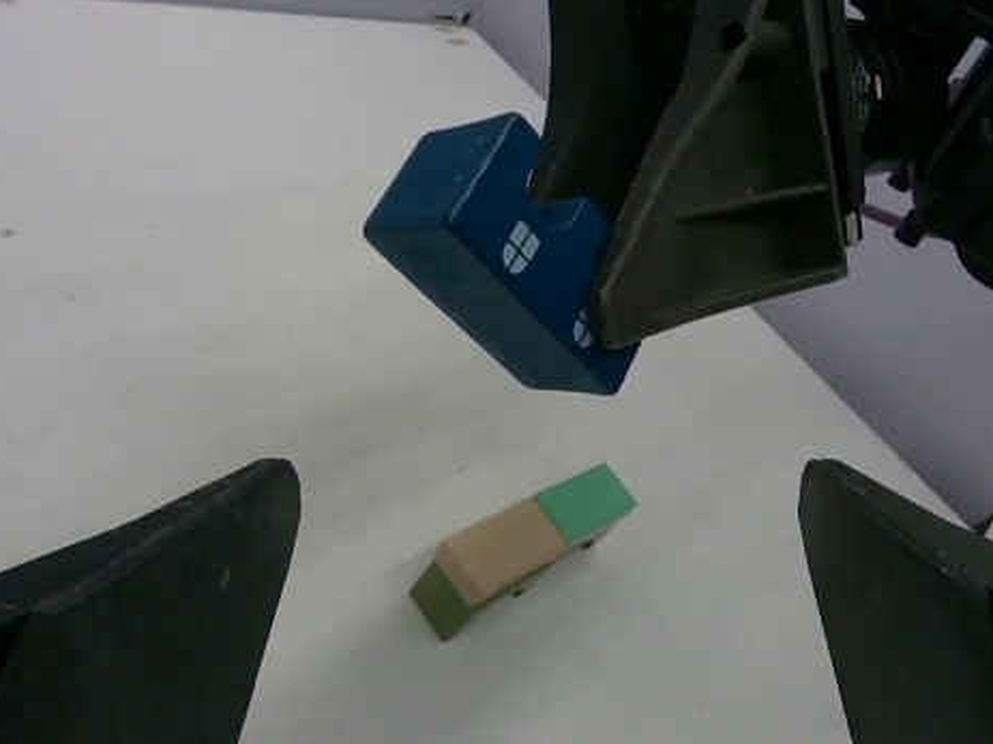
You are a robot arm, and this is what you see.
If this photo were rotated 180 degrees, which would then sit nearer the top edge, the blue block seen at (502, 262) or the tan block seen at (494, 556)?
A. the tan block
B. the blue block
A.
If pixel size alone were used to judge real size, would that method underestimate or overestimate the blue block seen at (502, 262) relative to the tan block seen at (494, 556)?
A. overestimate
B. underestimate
A.
